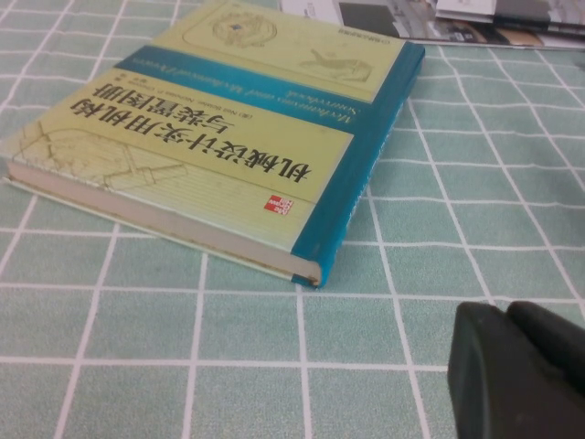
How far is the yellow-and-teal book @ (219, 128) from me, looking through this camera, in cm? 34.3
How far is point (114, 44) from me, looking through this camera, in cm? 46.8
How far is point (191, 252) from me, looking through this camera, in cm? 29.5
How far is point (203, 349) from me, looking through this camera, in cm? 25.1
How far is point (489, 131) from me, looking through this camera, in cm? 40.8
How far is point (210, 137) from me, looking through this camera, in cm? 33.4
